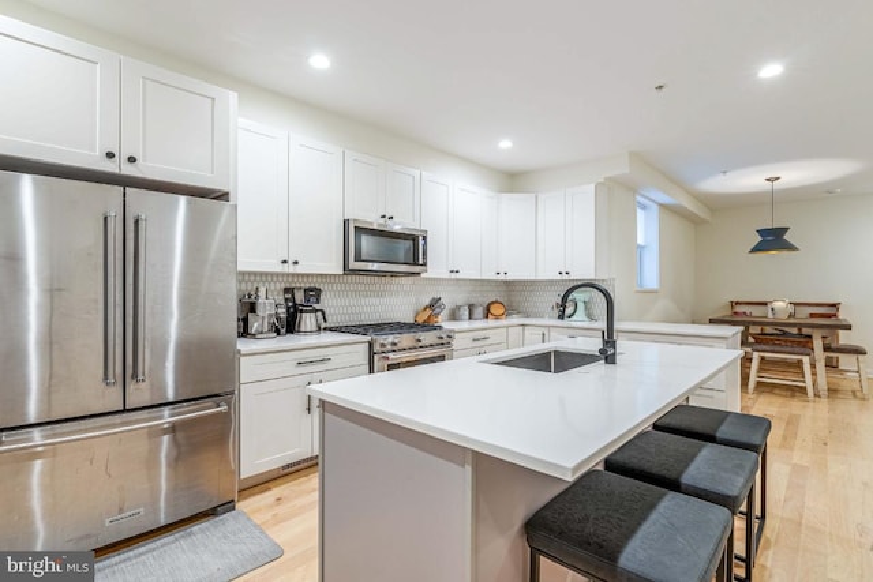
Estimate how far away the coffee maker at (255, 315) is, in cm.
289.5
